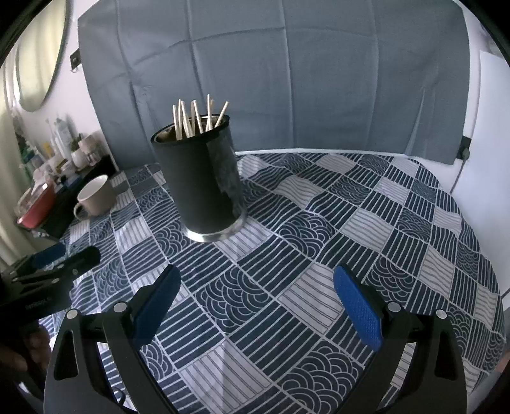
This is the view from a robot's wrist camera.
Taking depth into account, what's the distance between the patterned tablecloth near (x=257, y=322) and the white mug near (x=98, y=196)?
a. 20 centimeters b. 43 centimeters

b. 43 centimeters

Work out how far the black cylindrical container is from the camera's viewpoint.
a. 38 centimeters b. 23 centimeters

b. 23 centimeters

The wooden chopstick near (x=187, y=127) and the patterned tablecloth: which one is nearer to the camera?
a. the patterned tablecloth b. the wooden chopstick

a. the patterned tablecloth

